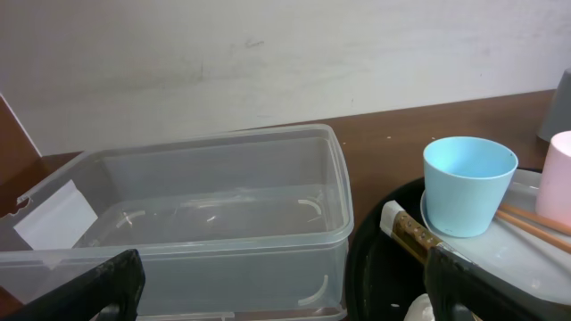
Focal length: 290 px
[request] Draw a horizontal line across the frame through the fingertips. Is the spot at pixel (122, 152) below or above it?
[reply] above
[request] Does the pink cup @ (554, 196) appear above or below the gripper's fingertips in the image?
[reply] above
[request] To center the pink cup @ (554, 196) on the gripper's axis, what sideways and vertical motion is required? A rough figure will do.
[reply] 26 cm right, 8 cm down
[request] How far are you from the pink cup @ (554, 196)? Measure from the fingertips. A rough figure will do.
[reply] 31 cm
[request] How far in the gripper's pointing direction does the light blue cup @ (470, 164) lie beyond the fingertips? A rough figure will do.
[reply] 20 cm
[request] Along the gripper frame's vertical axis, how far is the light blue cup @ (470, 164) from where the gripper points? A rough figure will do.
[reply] 6 cm down
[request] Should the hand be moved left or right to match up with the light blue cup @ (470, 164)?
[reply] right
